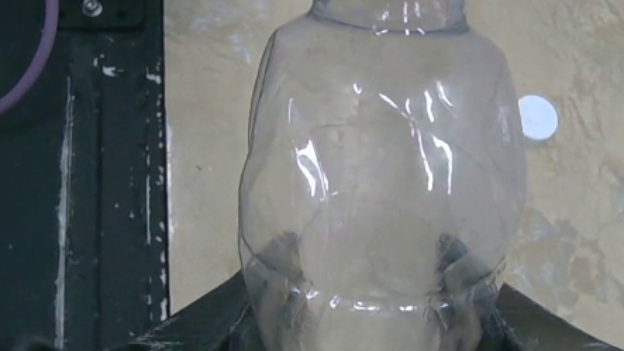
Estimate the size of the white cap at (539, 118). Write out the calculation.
Actual size ≈ 3.7 cm
Opposite edges: (535, 95), (543, 139)
Apparent size = √((543 - 535)² + (139 - 95)²) = 45 px
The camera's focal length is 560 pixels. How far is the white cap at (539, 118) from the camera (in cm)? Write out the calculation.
Depth = focal length × actual size / apparent size = 560 × 3.7 / 45 = 46.0 cm
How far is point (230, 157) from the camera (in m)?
0.396
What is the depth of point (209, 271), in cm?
37.0
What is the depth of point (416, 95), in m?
0.075
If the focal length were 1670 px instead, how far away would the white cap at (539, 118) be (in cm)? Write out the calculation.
Depth = focal length × actual size / apparent size = 1670 × 3.7 / 45 = 137.3 cm
